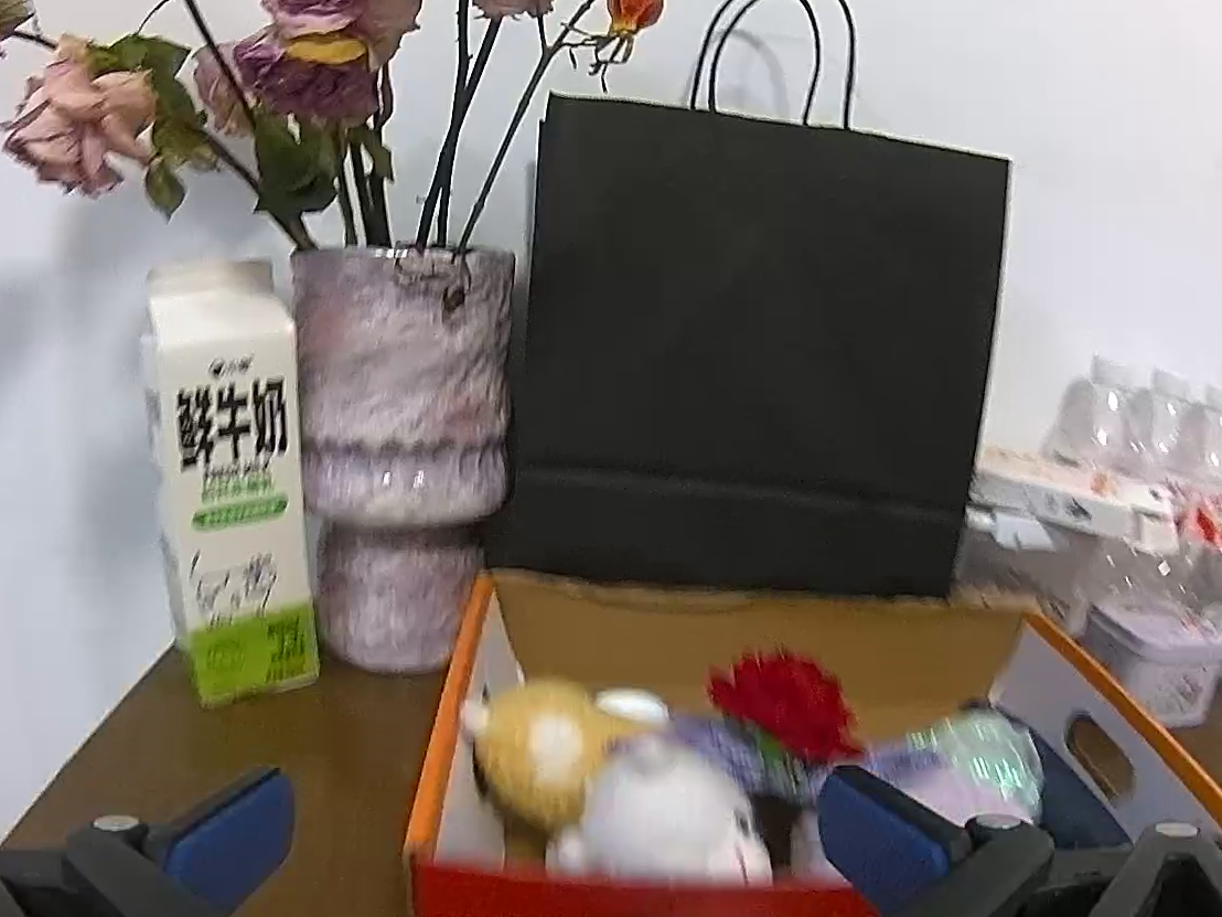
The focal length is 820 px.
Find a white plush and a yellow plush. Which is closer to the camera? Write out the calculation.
White plush: pixel (662, 812), depth ≈ 23.6 cm
Yellow plush: pixel (539, 738), depth ≈ 30.3 cm
Depths: 23.6 < 30.3
Closer to the camera: white plush
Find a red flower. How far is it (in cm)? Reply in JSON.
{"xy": [784, 693], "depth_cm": 27.5}
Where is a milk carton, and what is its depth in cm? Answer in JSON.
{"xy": [221, 344], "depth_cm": 37.1}
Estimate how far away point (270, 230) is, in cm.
49.8
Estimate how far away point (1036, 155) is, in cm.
45.4
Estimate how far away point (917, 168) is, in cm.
36.4
